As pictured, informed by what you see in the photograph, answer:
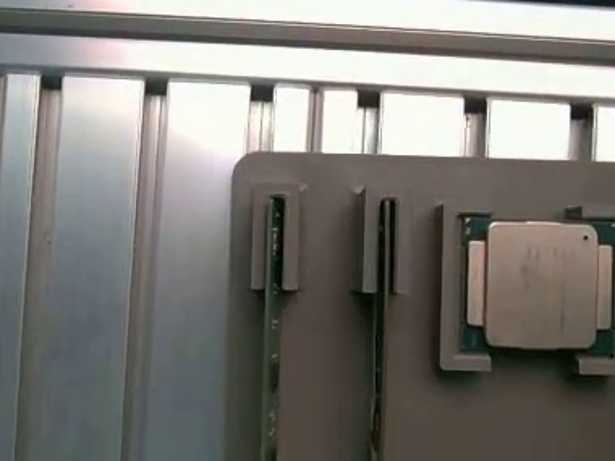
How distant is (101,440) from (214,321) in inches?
2.40

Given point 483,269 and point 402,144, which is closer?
point 483,269

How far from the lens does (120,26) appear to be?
0.242 meters

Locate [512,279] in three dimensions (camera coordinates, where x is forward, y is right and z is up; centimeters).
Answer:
(21.8, 6.9, -1.7)

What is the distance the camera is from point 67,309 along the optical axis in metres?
0.230

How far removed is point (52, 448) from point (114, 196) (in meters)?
0.096

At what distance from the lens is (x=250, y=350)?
0.746 ft

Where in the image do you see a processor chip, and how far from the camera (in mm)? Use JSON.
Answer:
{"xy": [539, 288], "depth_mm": 218}

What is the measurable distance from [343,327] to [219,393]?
0.169ft

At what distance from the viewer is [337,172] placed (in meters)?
0.233

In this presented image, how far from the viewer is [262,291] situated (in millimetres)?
228

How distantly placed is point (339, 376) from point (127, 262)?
88 millimetres

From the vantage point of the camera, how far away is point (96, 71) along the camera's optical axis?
23.9 centimetres

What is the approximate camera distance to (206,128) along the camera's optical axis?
23.9 cm

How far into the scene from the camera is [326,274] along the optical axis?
229 mm

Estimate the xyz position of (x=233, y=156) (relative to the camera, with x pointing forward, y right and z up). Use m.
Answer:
(0.238, -0.028, 0.027)
